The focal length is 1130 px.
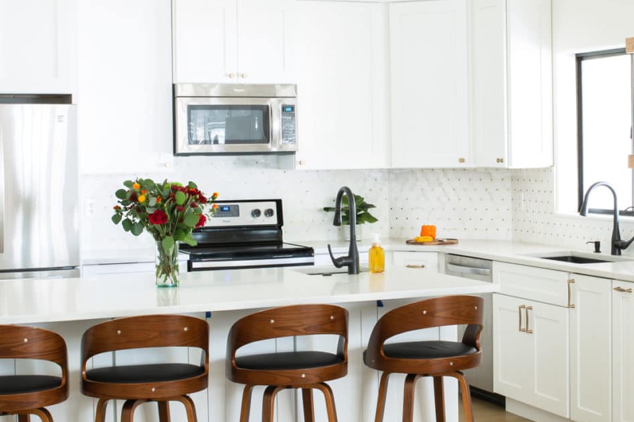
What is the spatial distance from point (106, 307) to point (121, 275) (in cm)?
128

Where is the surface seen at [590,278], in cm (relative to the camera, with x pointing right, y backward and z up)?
(136, -550, -34)

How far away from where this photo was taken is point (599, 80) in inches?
263

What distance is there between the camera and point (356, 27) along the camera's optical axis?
285 inches

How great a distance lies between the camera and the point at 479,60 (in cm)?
693

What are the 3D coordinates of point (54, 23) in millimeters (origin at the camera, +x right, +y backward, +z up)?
(-1453, -6472, 1051)

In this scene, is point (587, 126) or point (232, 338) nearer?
point (232, 338)

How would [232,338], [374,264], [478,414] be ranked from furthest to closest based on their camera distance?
1. [478,414]
2. [374,264]
3. [232,338]

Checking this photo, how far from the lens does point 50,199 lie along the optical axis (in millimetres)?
6342

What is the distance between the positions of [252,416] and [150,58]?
2.72 metres

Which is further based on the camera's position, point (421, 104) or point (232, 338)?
point (421, 104)

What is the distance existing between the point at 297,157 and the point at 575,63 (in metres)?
1.83

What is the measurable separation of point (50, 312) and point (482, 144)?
11.0 ft

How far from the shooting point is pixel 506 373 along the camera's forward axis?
639 centimetres

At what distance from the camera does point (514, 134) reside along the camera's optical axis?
266 inches

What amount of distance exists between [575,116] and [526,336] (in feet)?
5.09

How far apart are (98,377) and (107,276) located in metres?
1.39

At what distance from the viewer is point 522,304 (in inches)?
242

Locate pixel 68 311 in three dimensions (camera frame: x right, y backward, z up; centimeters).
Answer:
(-93, -441, -38)

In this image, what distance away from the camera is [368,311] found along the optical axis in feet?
16.6

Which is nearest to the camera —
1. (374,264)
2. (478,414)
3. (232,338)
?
(232,338)

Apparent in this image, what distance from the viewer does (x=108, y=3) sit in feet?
22.2

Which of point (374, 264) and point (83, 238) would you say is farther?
point (83, 238)
